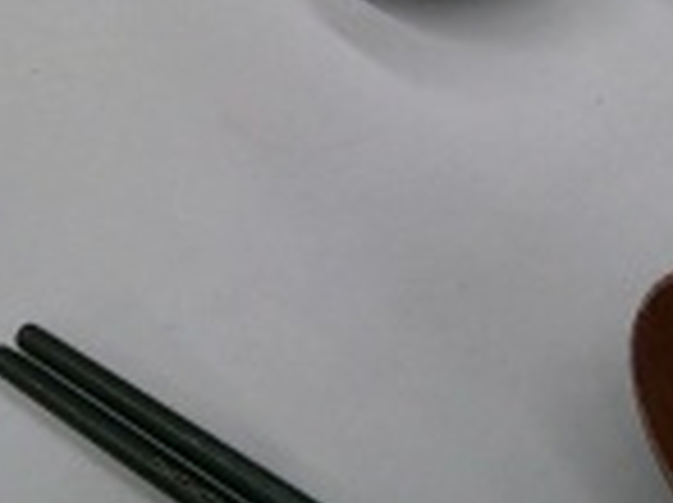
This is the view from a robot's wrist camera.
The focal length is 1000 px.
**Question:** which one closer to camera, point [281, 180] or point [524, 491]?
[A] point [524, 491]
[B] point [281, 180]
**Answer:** A

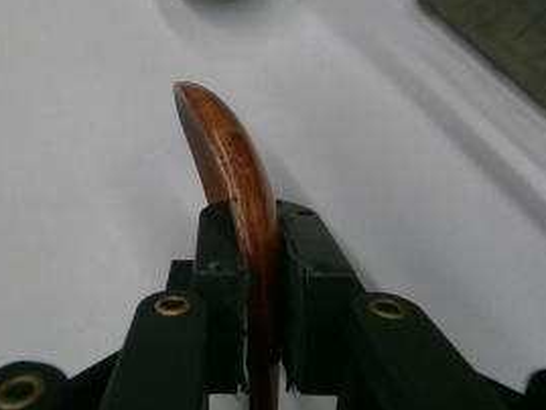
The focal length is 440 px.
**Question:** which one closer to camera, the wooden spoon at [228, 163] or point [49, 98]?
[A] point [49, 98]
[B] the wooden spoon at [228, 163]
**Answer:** B

